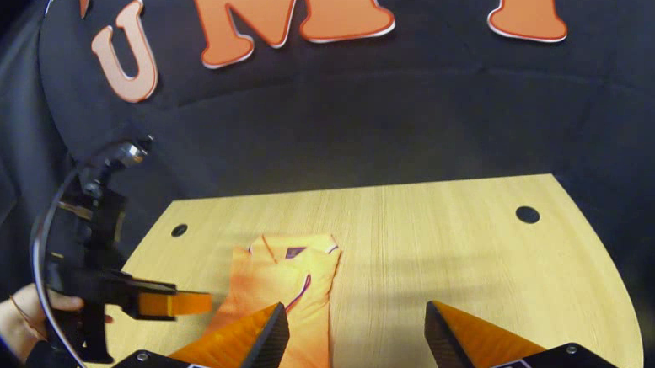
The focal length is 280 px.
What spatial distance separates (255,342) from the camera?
3.85 inches

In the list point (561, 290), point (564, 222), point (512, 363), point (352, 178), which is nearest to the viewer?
point (512, 363)

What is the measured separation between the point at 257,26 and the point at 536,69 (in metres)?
0.492

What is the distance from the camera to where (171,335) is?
34.5cm

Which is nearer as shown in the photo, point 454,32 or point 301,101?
point 454,32

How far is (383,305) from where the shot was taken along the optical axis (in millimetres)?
352

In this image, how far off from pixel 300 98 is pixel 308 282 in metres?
0.369

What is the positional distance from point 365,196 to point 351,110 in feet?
0.740

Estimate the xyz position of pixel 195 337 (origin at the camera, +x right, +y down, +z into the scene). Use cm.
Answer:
(-22.7, 28.3, 34.1)

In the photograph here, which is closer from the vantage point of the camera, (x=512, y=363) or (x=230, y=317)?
(x=512, y=363)

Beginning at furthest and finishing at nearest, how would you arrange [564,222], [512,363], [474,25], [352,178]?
[352,178]
[564,222]
[474,25]
[512,363]

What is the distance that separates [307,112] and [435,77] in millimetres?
248

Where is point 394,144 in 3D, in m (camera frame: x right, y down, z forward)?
(0.134, -0.091, 0.525)

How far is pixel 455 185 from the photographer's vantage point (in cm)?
55.5

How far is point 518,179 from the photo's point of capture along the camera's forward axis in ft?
1.671

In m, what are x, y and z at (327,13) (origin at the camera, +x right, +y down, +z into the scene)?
(-0.007, -0.309, 0.348)

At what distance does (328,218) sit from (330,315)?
24.8 cm

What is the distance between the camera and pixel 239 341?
0.098 m

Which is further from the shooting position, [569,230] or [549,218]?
[549,218]

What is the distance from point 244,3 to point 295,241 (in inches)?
20.02

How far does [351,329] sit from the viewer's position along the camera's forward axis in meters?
0.327

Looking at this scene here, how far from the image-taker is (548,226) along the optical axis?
1.222ft

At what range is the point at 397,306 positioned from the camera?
0.344 meters
